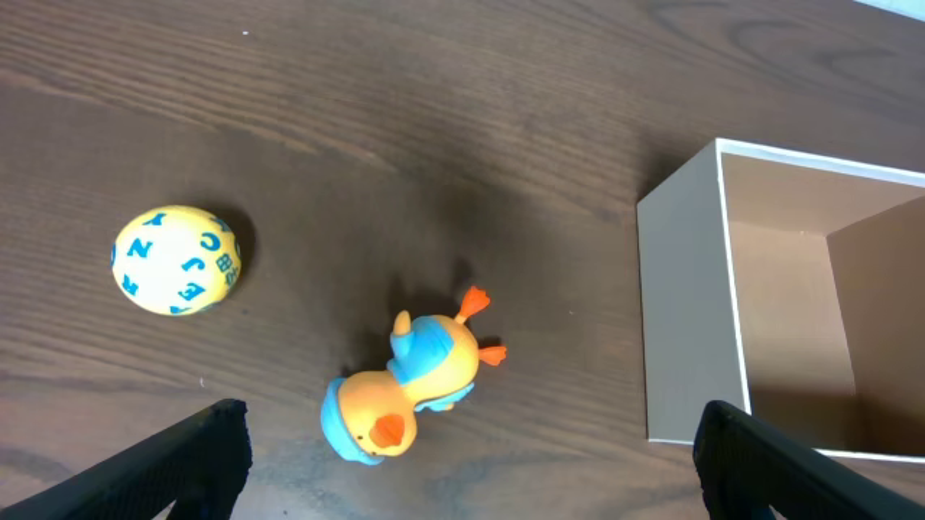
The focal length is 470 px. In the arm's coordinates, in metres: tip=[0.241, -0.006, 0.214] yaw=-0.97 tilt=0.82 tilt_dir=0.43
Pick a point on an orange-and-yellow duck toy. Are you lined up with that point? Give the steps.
Orange-and-yellow duck toy: at (373, 399)
Where the gripper would land if lowered vertically: (404, 429)
Gap right in the image ≈ -0.019 m
Gap up in the image ≈ 0.015 m
Image right, in the arm's axes = (cos(yaw), sin(yaw)) = (cos(-0.97), sin(-0.97)) = (0.565, -0.825)
Image up, in the arm's axes = (-sin(yaw), cos(yaw)) = (0.825, 0.565)
Move = gap right × image right + gap up × image up = -0.019 × (0.565, -0.825) + 0.015 × (0.825, 0.565) = (0.002, 0.024) m
Target = tip + move = (0.241, -0.006) + (0.002, 0.024) = (0.243, 0.018) m
Distance to move = √(0.002² + 0.024²) = 0.024 m
Lined up (within 0.02 m)? 0.024 ≥ 0.02, so no
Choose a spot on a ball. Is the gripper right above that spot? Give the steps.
Ball: at (175, 262)
Where the gripper would land if lowered vertically: (404, 429)
Gap right in the image ≈ -0.130 m
Gap up in the image ≈ 0.083 m
Image right, in the arm's axes = (cos(yaw), sin(yaw)) = (cos(-0.97), sin(-0.97)) = (0.565, -0.825)
Image up, in the arm's axes = (-sin(yaw), cos(yaw)) = (0.825, 0.565)
Move = gap right × image right + gap up × image up = -0.130 × (0.565, -0.825) + 0.083 × (0.825, 0.565) = (-0.005, 0.154) m
Target = tip + move = (0.241, -0.006) + (-0.005, 0.154) = (0.236, 0.148) m
Distance to move = √((-0.005)² + 0.154²) = 0.154 m
Lined up (within 0.02 m)? 0.154 ≥ 0.02, so no
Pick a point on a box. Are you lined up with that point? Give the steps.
Box: at (782, 230)
Where the gripper would land if lowered vertically: (404, 429)
Gap right in the image ≈ 0.317 m
Gap up in the image ≈ 0.164 m
Image right, in the arm's axes = (cos(yaw), sin(yaw)) = (cos(-0.97), sin(-0.97)) = (0.565, -0.825)
Image up, in the arm's axes = (-sin(yaw), cos(yaw)) = (0.825, 0.565)
Move = gap right × image right + gap up × image up = 0.317 × (0.565, -0.825) + 0.164 × (0.825, 0.565) = (0.314, -0.169) m
Target = tip + move = (0.241, -0.006) + (0.314, -0.169) = (0.555, -0.175) m
Distance to move = √(0.314² + (-0.169)²) = 0.357 m
Lined up (within 0.02 m)? 0.357 ≥ 0.02, so no
